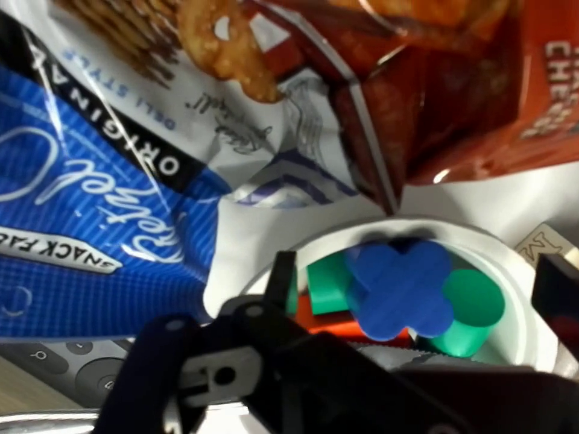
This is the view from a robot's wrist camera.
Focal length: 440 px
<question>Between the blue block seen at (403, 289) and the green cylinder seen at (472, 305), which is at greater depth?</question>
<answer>The green cylinder.</answer>
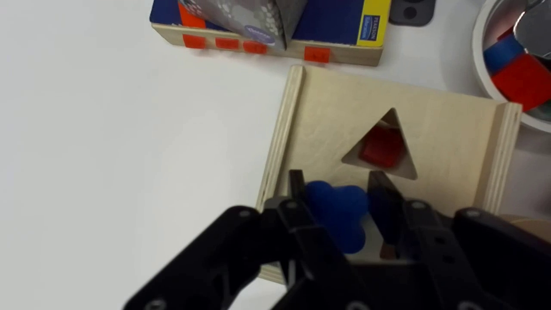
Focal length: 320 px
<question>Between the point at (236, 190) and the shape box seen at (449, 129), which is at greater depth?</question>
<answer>The point at (236, 190).</answer>
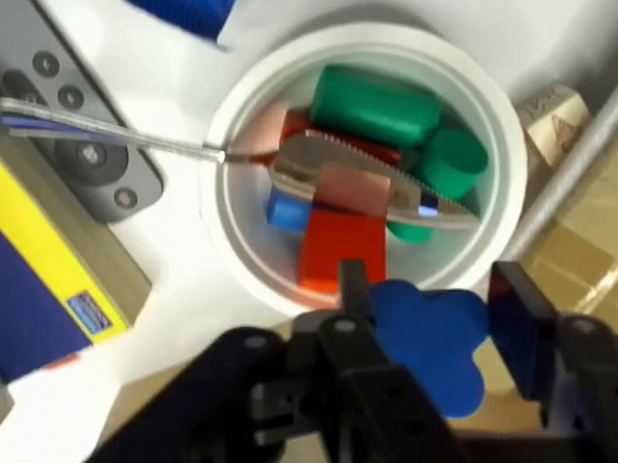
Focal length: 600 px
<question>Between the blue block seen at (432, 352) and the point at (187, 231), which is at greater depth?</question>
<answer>The point at (187, 231).</answer>
